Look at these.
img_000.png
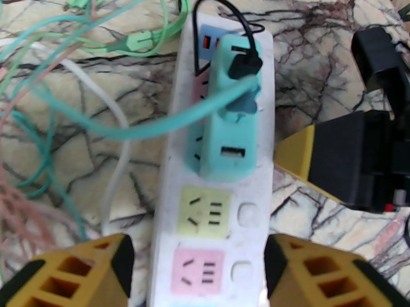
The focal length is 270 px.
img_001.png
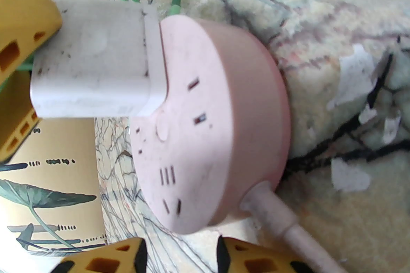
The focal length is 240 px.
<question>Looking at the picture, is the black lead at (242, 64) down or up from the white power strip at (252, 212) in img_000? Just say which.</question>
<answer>up</answer>
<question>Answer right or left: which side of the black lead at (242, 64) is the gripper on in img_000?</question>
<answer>left</answer>
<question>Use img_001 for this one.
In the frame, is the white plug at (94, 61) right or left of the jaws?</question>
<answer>left</answer>
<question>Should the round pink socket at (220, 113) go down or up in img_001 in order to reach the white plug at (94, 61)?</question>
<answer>up</answer>
